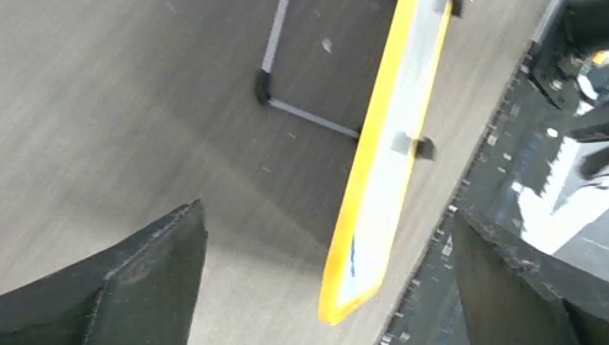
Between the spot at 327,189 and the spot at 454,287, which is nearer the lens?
spot at 327,189
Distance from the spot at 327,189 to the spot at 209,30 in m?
0.156
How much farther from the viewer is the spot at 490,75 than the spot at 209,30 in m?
0.149
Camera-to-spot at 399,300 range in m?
0.477
